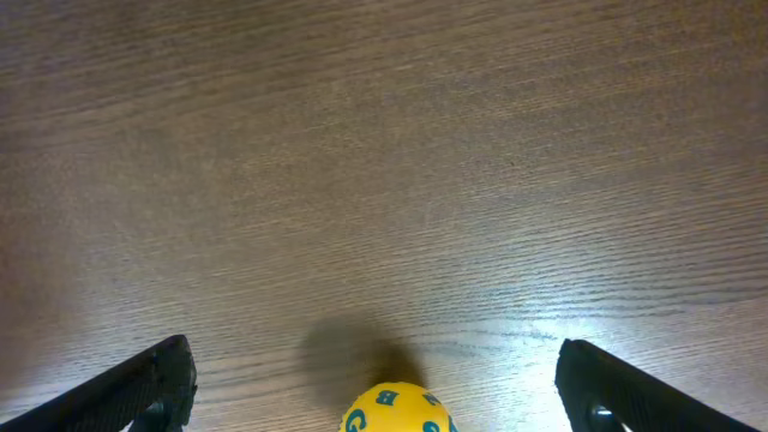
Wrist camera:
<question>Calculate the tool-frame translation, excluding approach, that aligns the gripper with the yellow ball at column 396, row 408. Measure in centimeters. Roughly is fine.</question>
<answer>1 cm to the right; 10 cm down.</answer>
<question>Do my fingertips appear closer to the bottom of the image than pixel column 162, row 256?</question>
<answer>Yes.</answer>
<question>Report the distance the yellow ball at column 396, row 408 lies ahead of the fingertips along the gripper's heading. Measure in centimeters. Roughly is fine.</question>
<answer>Roughly 6 cm.</answer>
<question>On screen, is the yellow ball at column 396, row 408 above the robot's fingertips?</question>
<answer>No.</answer>
